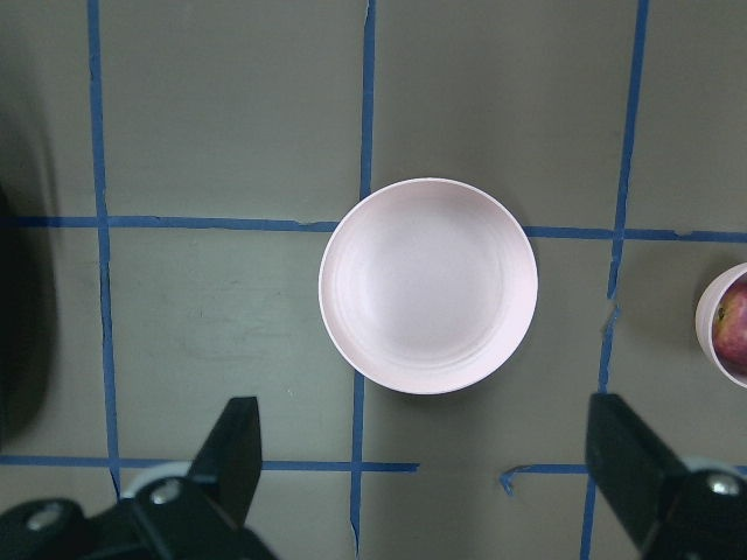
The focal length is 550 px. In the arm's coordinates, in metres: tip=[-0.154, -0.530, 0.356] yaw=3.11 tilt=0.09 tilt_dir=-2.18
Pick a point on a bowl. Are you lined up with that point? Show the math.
Bowl: at (428, 267)
Going straight down, the gripper lands at: (386, 268)
Error right in the image ≈ 0.039 m
Error up in the image ≈ 0.000 m
Image right, in the arm's axes = (cos(yaw), sin(yaw)) = (cos(3.11), sin(3.11)) = (-1.000, 0.032)
Image up, in the arm's axes = (-sin(yaw), cos(yaw)) = (-0.032, -1.000)
Move = error right × image right + error up × image up = 0.039 × (-1.000, 0.032) + 0.000 × (-0.032, -1.000) = (-0.039, 0.001) m
Goal = tip + move = (-0.154, -0.530) + (-0.039, 0.001) = (-0.193, -0.529) m
Length of the move = √((-0.039)² + 0.001²) = 0.039 m
Lined up (within 0.02 m)? 0.039 ≥ 0.02, so no
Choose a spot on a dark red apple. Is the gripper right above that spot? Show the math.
Dark red apple: at (730, 320)
Going straight down, the gripper lands at: (386, 268)
Error right in the image ≈ 0.307 m
Error up in the image ≈ -0.046 m
Image right, in the arm's axes = (cos(yaw), sin(yaw)) = (cos(3.11), sin(3.11)) = (-1.000, 0.032)
Image up, in the arm's axes = (-sin(yaw), cos(yaw)) = (-0.032, -1.000)
Move = error right × image right + error up × image up = 0.307 × (-1.000, 0.032) + (-0.046) × (-0.032, -1.000) = (-0.306, 0.056) m
Goal = tip + move = (-0.154, -0.530) + (-0.306, 0.056) = (-0.460, -0.474) m
Length of the move = √((-0.306)² + 0.056²) = 0.311 m
Lined up (within 0.02 m)? 0.311 ≥ 0.02, so no
